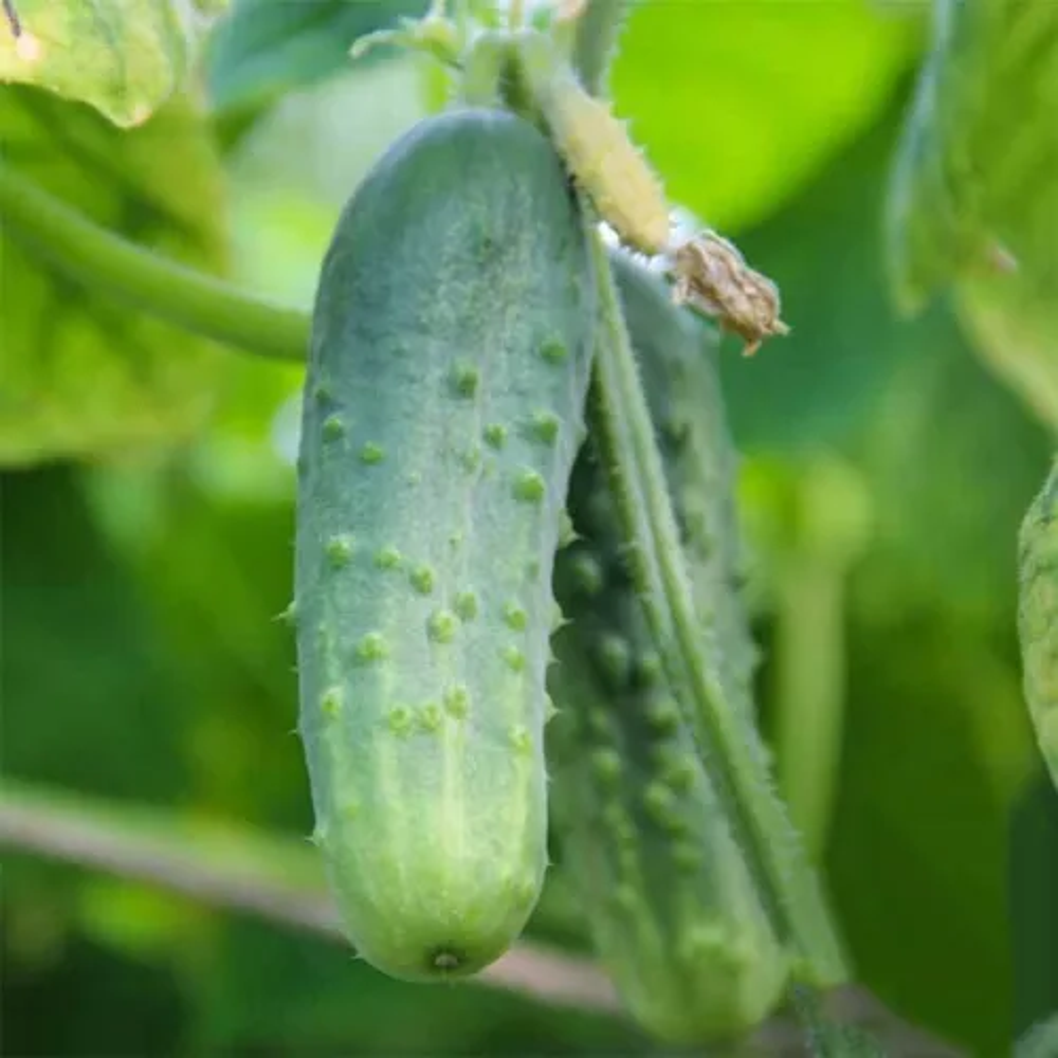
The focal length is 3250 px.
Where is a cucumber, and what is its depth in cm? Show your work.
Location: (441, 534)
Edge pixels: (415, 978), (466, 108)
Size in the image = √((466 − 415)² + (978 − 108)²) = 871 px
Real size ≈ 11.0 cm
Depth = focal length × real size ÷ size in the image = 3250 × 11.0 ÷ 871 = 41.0 cm
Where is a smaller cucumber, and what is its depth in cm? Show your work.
Location: (637, 724)
Edge pixels: (637, 267), (676, 1042)
Size in the image = √((676 − 637)² + (1042 − 267)²) = 776 px
Real size ≈ 11.5 cm
Depth = focal length × real size ÷ size in the image = 3250 × 11.5 ÷ 776 = 48.2 cm
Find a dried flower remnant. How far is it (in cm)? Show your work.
Location: (726, 290)
Edge pixels: (680, 246), (779, 335)
Size in the image = √((779 − 680)² + (335 − 246)²) = 133 px
Real size ≈ 1.8 cm
Depth = focal length × real size ÷ size in the image = 3250 × 1.8 ÷ 133 = 44.0 cm
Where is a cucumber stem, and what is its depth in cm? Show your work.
Location: (686, 654)
Edge pixels: (585, 204), (813, 984)
Size in the image = √((813 − 585)² + (984 − 204)²) = 813 px
Real size ≈ 11.0 cm
Depth = focal length × real size ÷ size in the image = 3250 × 11.0 ÷ 813 = 44.0 cm
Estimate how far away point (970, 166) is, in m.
0.539
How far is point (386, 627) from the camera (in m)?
0.400
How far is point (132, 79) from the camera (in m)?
0.443
